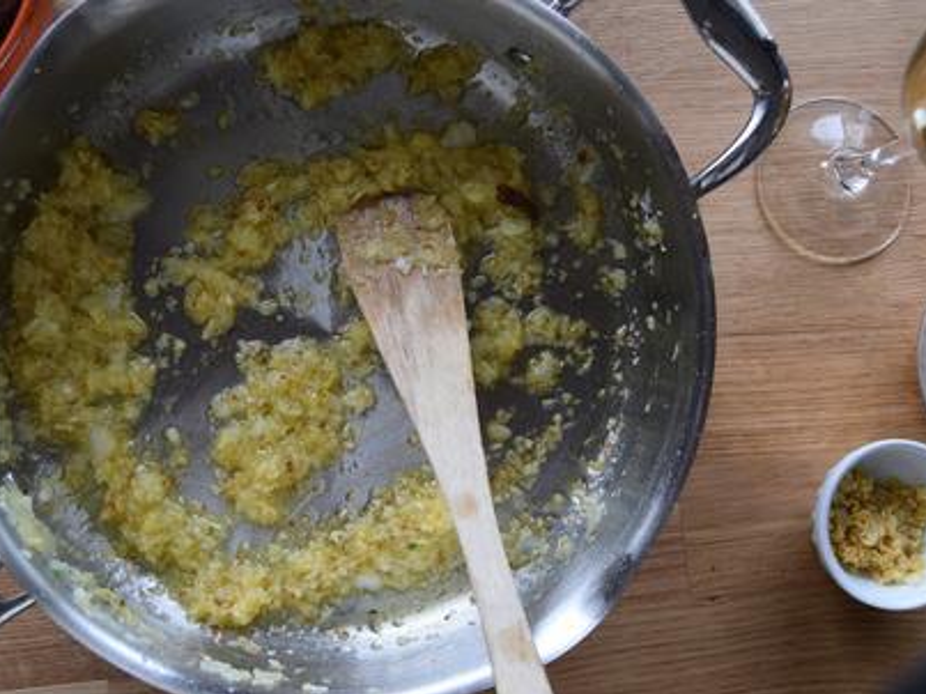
Input: Let me know the depth of the minced garlic seen at (881, 527). (in cm) Answer in JSON.
Output: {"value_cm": 84.8}
Input: Give me the direct distance from the minced garlic seen at (881, 527) to the glass stem seen at (862, 166). (in cm) Answer in JSON.
Output: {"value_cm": 14.6}
Input: how far apart the spot at pixel (352, 391) and the glass base seen at (830, 187)
(in cm) Answer in JSON.
Output: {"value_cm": 21.1}
Input: Could you estimate how far the glass base is from the camera (cm)? Answer in JSON.
Output: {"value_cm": 88.0}
Input: How far does the spot at pixel (329, 444) sit from the spot at pixel (731, 490) (cm)? Answer in JSON.
Output: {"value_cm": 16.0}
Input: The glass stem is how far from the camera (cm)? Answer in JSON.
Output: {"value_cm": 87.6}
Input: From where this photo was taken, how far away is the spot at pixel (731, 490) (cm)? Answer in JSON.
Output: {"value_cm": 85.9}
